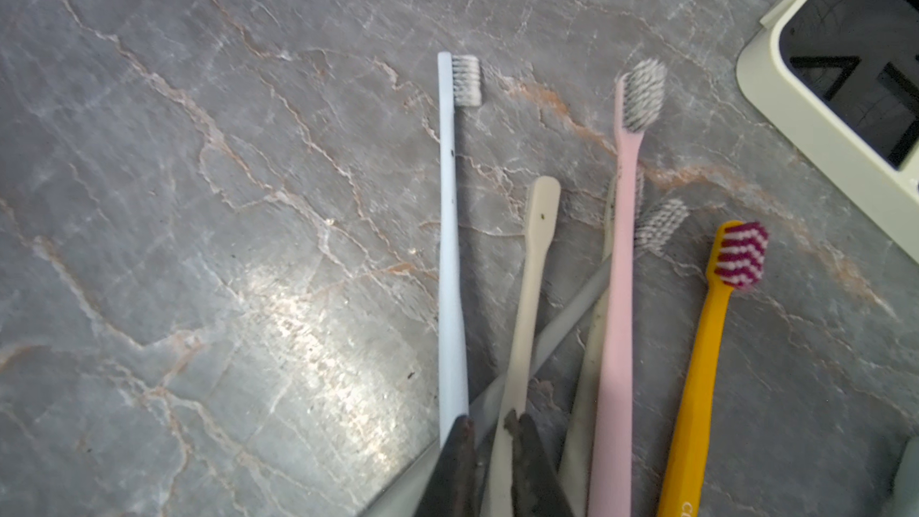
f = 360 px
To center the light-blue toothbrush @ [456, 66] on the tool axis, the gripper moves 0.6 in left and 3.1 in up.
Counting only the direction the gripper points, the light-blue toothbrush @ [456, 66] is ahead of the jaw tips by 4.0 in.
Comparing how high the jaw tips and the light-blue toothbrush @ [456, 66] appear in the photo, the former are lower.
